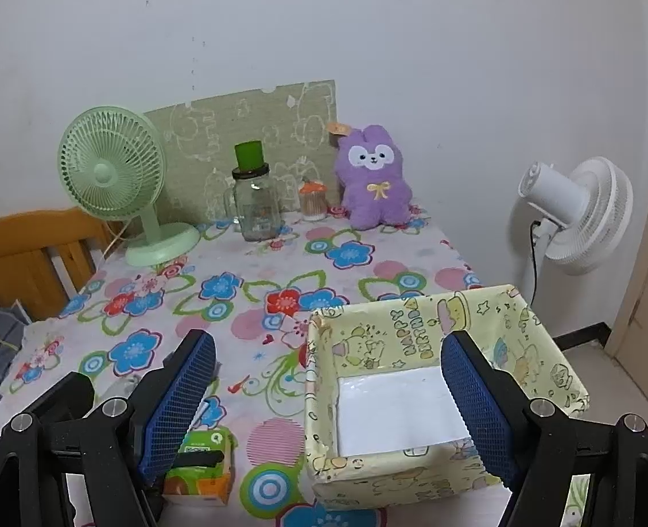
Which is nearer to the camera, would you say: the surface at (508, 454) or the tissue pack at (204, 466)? surface at (508, 454)
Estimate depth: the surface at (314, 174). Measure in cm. 76.5
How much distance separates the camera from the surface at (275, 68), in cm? 64.5
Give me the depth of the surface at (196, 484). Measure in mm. 237
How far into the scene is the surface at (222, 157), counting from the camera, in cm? 73.2
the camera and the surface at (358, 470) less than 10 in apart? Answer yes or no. yes
